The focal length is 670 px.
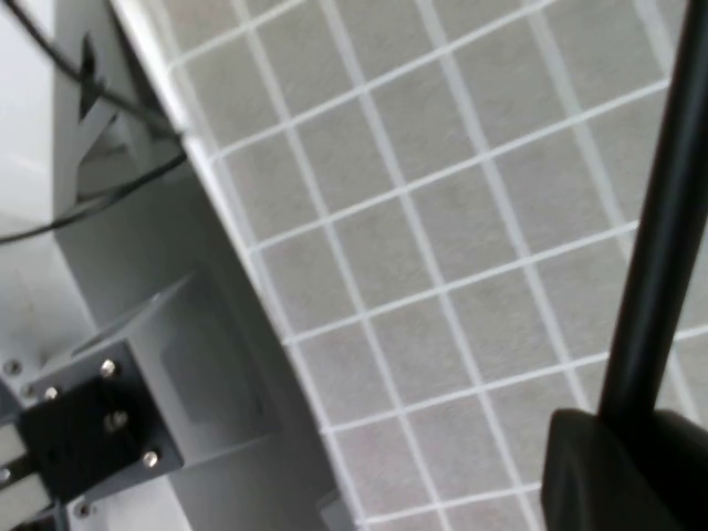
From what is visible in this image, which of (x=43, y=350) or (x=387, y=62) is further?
(x=43, y=350)

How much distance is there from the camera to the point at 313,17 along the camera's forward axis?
34.7cm

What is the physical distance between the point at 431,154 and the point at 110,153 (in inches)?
15.22

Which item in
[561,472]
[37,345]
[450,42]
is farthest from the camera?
[37,345]

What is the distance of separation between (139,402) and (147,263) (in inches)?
9.92

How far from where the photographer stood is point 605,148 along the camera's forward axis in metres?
0.316

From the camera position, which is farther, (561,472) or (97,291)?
(97,291)

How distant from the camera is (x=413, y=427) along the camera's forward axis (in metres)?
0.377

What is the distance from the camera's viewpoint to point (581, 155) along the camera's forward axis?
32.0cm

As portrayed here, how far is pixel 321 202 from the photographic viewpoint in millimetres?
367

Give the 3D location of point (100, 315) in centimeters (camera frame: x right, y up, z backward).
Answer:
(-22.1, -3.1, -59.3)

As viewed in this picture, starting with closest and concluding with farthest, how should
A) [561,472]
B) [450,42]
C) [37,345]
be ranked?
[561,472] < [450,42] < [37,345]

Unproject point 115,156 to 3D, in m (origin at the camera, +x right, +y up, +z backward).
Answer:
(-0.218, 0.114, -0.624)

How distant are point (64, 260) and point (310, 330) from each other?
30.4 centimetres

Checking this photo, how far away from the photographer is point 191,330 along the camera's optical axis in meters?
0.604

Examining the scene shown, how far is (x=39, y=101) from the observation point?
0.469 metres

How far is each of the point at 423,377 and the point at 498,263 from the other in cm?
7.6

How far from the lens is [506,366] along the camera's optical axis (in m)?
0.353

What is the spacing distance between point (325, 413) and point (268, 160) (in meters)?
0.149

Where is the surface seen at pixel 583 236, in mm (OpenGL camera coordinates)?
(112, 21, -327)

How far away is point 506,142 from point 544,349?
0.350 feet

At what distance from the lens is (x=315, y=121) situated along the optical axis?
0.358 m

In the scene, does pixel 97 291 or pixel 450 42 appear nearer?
pixel 450 42
